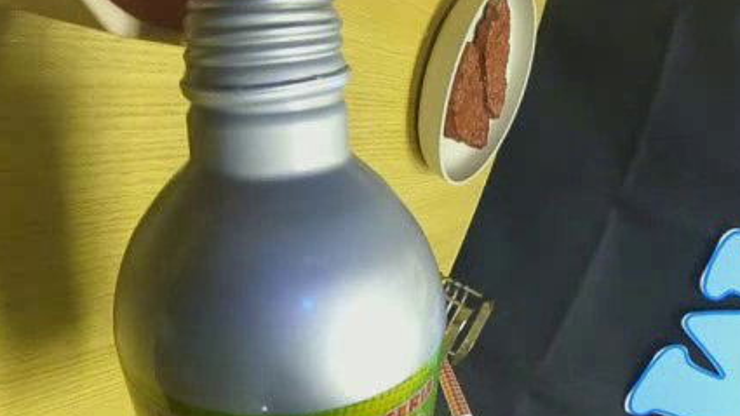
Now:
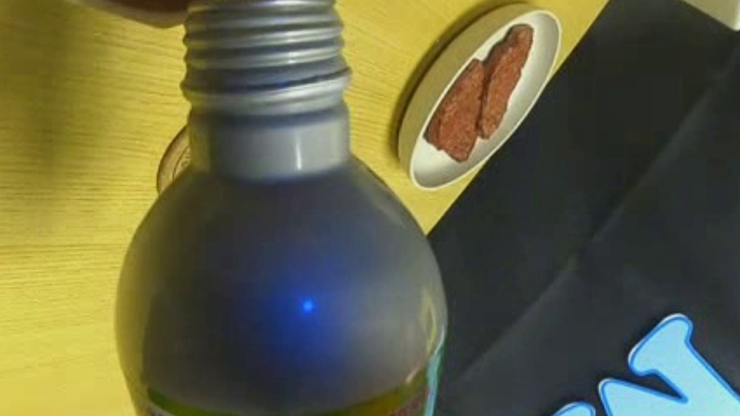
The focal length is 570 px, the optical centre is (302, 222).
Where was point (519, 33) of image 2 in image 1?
[496, 6]
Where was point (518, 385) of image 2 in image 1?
[605, 345]
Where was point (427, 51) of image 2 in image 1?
[420, 46]
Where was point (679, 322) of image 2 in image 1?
[737, 236]
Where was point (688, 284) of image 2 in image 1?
[731, 197]
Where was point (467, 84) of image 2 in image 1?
[467, 69]
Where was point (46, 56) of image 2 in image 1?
[70, 133]
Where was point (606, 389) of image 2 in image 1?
[691, 323]
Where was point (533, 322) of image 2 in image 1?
[601, 280]
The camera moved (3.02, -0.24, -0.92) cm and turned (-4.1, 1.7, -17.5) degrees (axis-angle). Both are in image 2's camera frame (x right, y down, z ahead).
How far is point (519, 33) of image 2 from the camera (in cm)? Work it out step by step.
Match in image 1: (496, 6)
Lens distortion: too large to triangulate
Estimated depth ≈ 44.0 cm
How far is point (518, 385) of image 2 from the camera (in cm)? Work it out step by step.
Match in image 1: (605, 345)
Lens distortion: too large to triangulate
Estimated depth ≈ 73.3 cm
